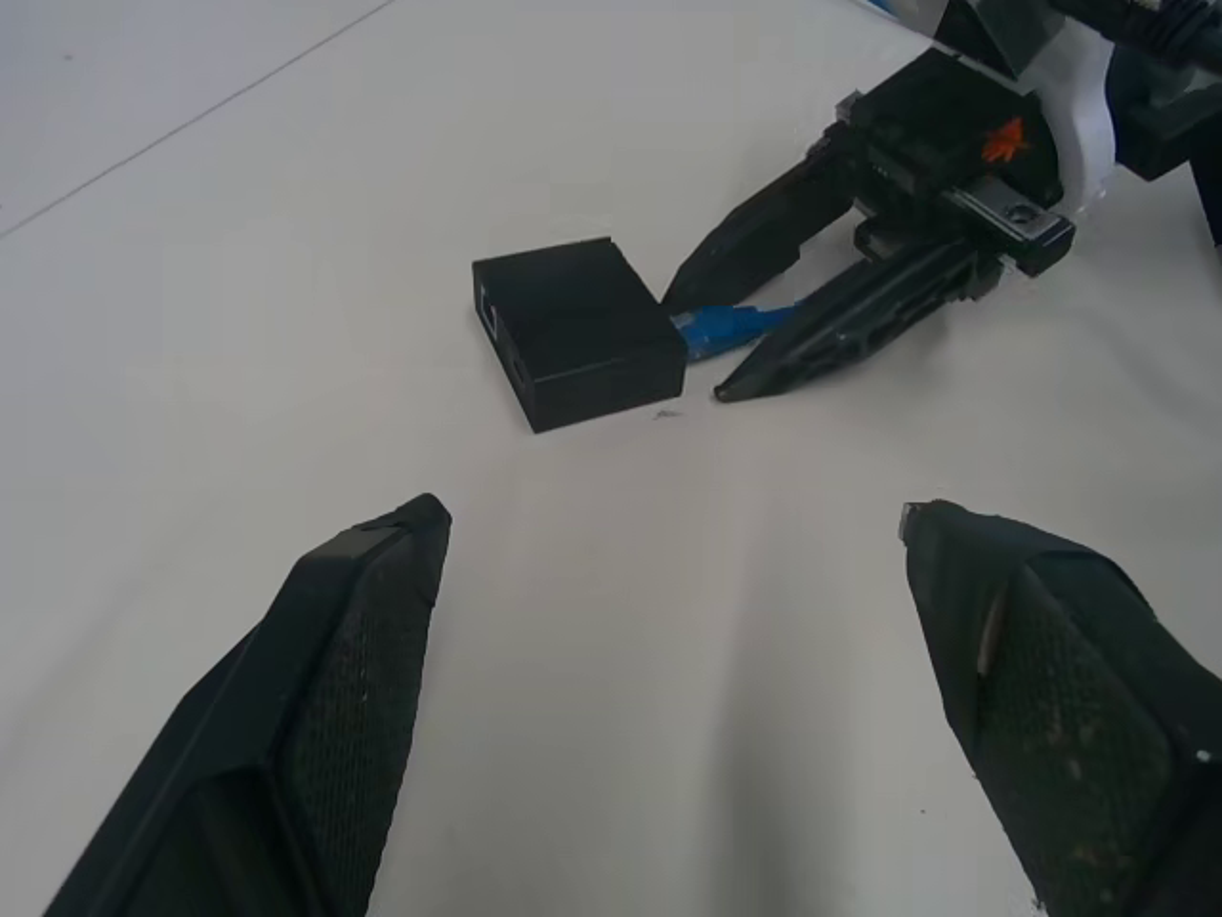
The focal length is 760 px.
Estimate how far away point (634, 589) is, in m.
0.167
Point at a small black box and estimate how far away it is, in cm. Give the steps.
Pixel: (587, 344)
Endpoints: (497, 350), (659, 307)
Apparent span = sqrt((659 - 497)^2 + (350 - 307)^2) = 168 px
True span ≈ 4.5 cm
Depth = focal length * true span / apparent span = 760 * 4.5 / 168 = 20.4 cm
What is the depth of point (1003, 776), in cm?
7.6
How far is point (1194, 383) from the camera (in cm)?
22.2
